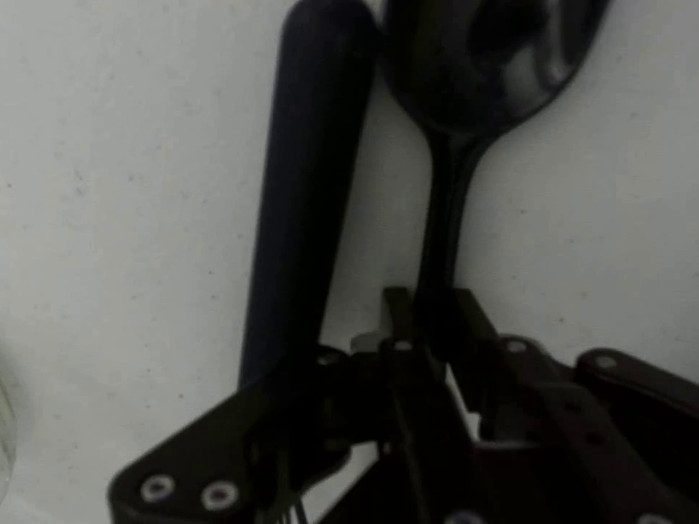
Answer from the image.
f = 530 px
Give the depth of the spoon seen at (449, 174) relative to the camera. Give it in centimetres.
15.0 centimetres.
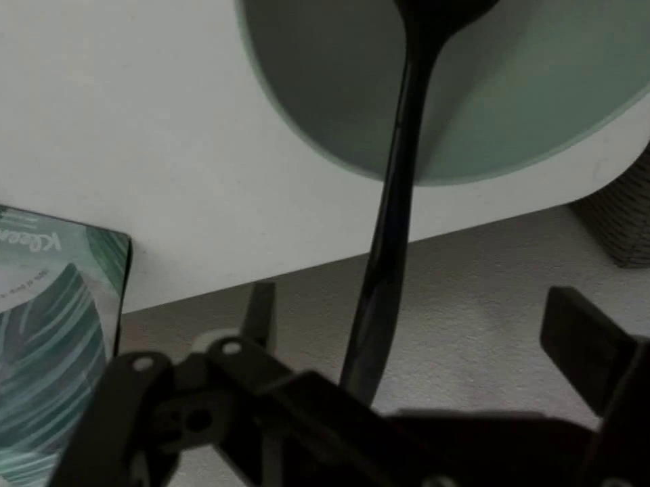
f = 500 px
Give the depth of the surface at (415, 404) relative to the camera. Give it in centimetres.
50.9 centimetres.
